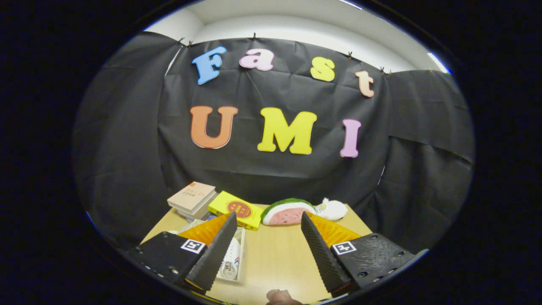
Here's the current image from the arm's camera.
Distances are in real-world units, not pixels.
Q: For the log: distance between the point at column 310, row 219 and the point at column 215, row 225?
A: 9.6 centimetres
Q: Of the point at column 364, row 110 and the watermelon-slice plush @ column 286, row 212, which has the smaller depth?
A: the watermelon-slice plush @ column 286, row 212
Q: i need the depth for the point at column 278, row 181
A: 85.9 centimetres
Q: Is the distance from the camera to the point at column 215, row 225 smaller than the distance from the camera to the yellow box @ column 237, row 209? True or false?
A: true
Q: What's the 3D distance the watermelon-slice plush @ column 286, row 212 to the small white plush toy @ column 332, row 209?
A: 26.3 centimetres
Q: which one closer to camera, the small white plush toy @ column 332, row 209 or the point at column 367, row 172?
A: the small white plush toy @ column 332, row 209
